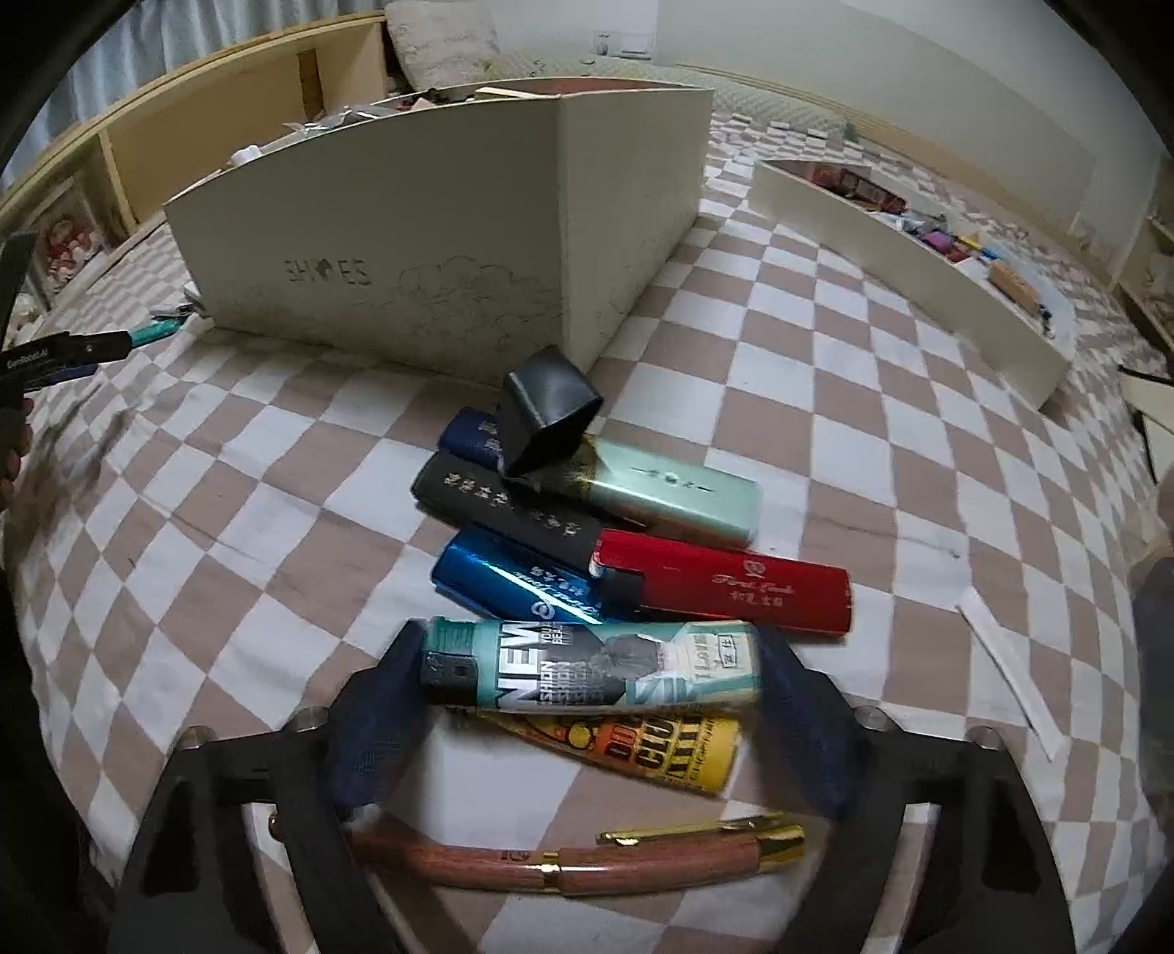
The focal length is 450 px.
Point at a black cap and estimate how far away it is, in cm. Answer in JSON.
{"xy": [547, 412], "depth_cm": 11.5}
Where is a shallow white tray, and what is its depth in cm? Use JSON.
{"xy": [918, 265], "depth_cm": 22.2}
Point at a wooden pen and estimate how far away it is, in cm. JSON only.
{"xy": [580, 867], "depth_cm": 7.1}
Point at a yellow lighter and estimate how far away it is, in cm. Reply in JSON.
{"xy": [646, 749], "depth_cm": 9.3}
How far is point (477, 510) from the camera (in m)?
0.133
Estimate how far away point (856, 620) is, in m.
0.122
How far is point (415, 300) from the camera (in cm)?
15.3
